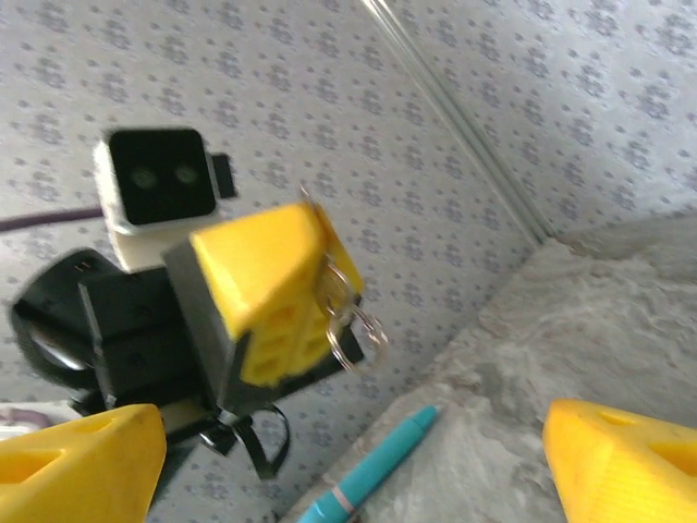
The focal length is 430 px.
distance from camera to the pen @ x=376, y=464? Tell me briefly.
Depth: 56.2 cm.
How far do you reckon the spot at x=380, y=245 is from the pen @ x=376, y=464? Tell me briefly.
Just about 37.5 cm.
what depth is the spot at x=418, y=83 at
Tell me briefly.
Around 82.6 cm.
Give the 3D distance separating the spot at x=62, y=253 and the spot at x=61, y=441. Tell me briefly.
About 67.3 cm apart.
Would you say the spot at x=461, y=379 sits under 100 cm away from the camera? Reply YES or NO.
YES.
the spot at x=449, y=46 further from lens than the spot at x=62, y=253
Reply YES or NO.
YES.
